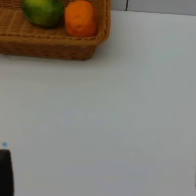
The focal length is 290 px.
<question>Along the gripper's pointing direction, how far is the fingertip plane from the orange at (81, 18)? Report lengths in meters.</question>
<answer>Close to 0.430 meters.</answer>
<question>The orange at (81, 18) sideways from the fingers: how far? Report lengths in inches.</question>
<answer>Around 1.0 inches to the left.</answer>
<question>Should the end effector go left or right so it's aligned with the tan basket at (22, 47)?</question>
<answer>My answer: left.</answer>
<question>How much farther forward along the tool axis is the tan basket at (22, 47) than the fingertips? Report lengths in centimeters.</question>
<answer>Estimated 40.9 centimeters.</answer>
